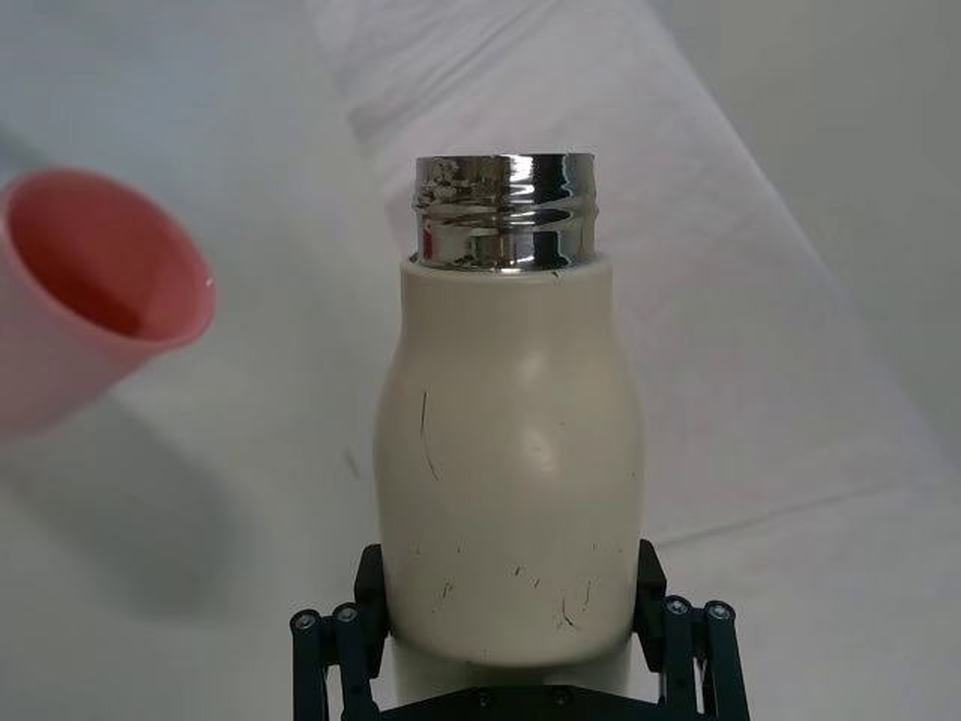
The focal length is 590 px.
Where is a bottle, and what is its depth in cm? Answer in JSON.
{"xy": [508, 439], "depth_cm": 12.1}
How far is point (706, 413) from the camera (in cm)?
47.1
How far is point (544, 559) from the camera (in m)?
0.128
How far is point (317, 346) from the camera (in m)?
0.387
